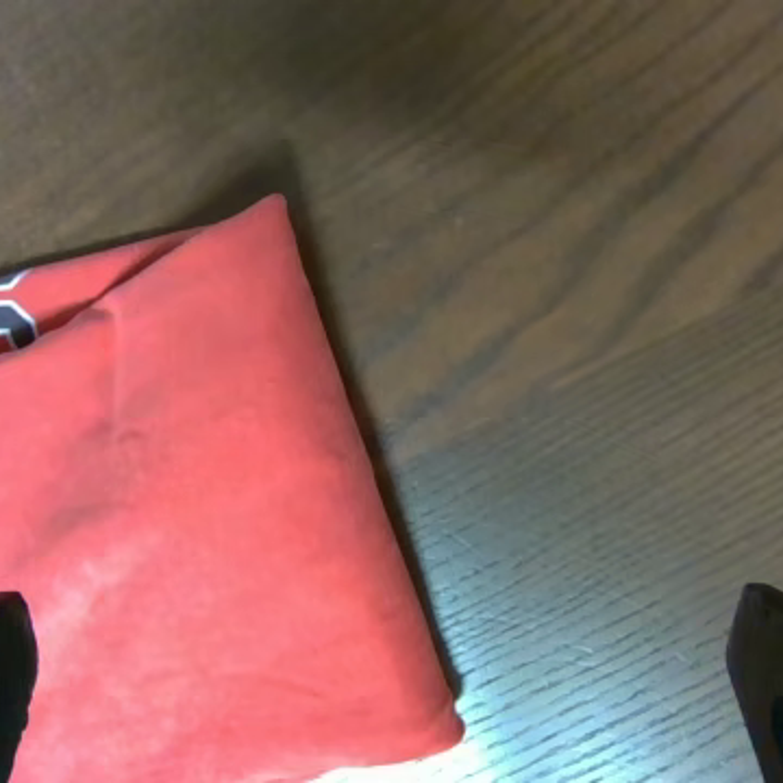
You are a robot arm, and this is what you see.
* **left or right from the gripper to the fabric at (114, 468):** Left.
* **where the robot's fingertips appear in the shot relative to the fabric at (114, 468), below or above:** Below.
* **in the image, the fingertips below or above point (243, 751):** Above.
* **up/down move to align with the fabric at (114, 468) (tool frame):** 3.2 cm down.
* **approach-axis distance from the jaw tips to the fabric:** 9.9 cm.
